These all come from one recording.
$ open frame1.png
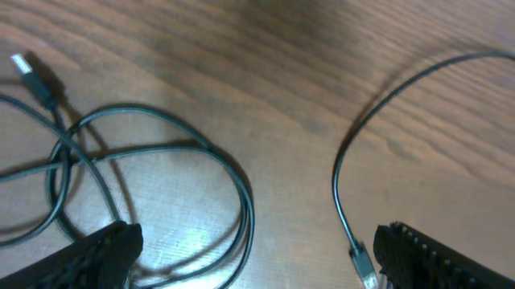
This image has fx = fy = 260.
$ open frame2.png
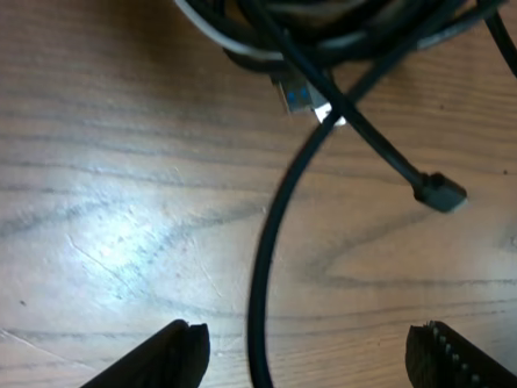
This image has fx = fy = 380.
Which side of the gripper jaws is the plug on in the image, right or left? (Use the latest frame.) right
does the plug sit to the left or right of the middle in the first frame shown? left
